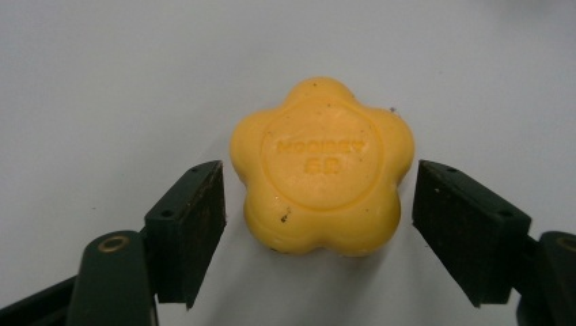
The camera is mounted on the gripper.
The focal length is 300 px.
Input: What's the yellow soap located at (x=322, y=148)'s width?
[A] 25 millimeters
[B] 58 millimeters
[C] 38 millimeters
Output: [B] 58 millimeters
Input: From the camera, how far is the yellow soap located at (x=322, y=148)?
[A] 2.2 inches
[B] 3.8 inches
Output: [B] 3.8 inches
